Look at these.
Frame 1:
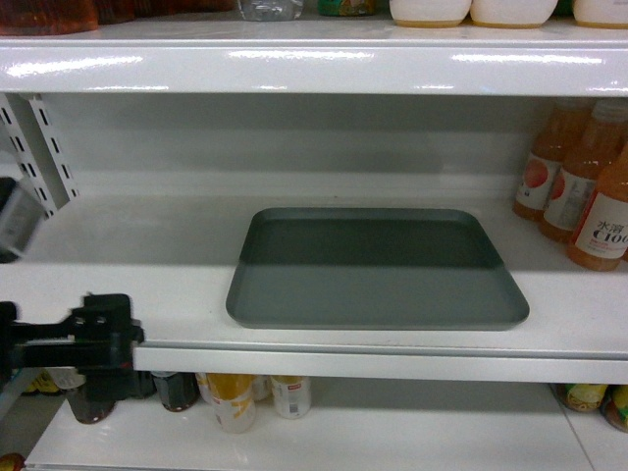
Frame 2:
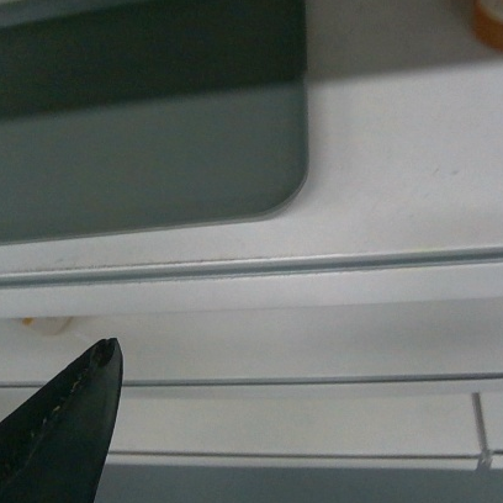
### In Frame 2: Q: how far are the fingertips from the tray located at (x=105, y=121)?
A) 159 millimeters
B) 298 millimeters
B

